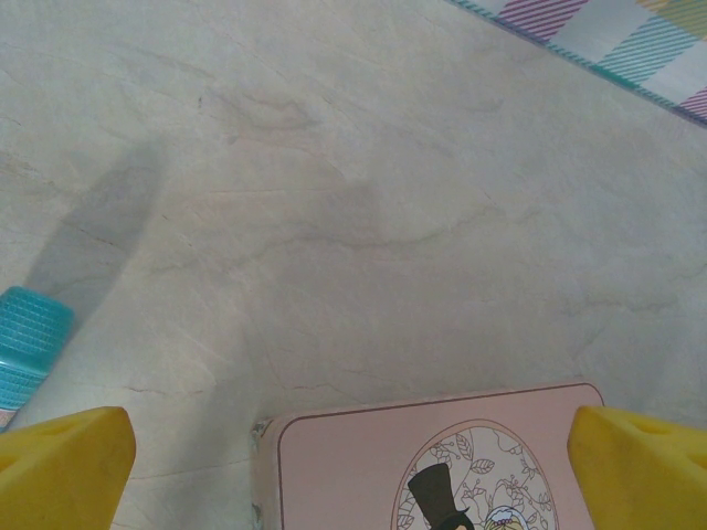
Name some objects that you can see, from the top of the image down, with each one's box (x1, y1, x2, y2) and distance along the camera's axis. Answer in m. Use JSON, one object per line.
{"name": "checkered cloth", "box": [452, 0, 707, 127], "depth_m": 0.597}
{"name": "pink tin box", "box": [253, 383, 602, 530], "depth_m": 0.267}

